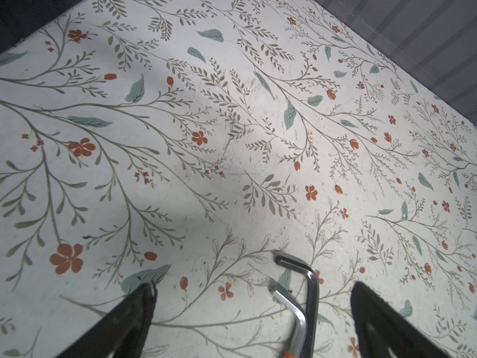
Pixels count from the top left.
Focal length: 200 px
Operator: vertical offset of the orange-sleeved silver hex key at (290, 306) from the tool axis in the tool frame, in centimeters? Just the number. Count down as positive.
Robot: 7.4
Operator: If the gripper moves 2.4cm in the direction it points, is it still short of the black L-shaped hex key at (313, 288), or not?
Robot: Yes.
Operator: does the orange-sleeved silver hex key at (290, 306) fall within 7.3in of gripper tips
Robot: Yes.
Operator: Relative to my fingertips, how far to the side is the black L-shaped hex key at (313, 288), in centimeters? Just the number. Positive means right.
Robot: 5.8
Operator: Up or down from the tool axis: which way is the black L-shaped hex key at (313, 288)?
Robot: down
